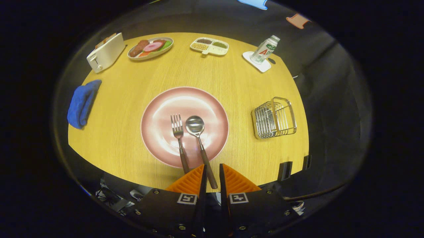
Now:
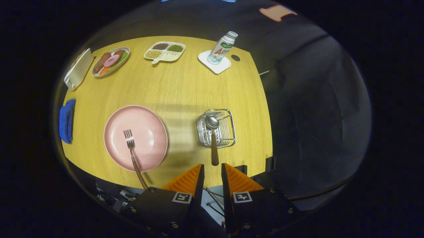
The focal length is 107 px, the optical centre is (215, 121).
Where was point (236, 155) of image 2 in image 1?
[283, 151]
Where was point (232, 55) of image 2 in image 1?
[268, 58]
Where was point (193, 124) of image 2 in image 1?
[249, 114]
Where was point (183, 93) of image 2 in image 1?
[237, 85]
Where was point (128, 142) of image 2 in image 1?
[174, 129]
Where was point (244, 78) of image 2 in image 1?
[283, 79]
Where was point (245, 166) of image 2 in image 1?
[290, 163]
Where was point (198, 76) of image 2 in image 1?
[247, 72]
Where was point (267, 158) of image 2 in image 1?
[304, 157]
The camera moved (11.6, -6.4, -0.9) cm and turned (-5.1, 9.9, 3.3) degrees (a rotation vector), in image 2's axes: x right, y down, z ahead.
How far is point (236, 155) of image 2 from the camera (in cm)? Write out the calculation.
Same point in image 1: (283, 151)
Lens distortion: too large to triangulate
Depth ≈ 36.8 cm
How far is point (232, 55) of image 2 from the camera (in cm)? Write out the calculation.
Same point in image 1: (268, 58)
Lens distortion: too large to triangulate
Depth ≈ 47.4 cm
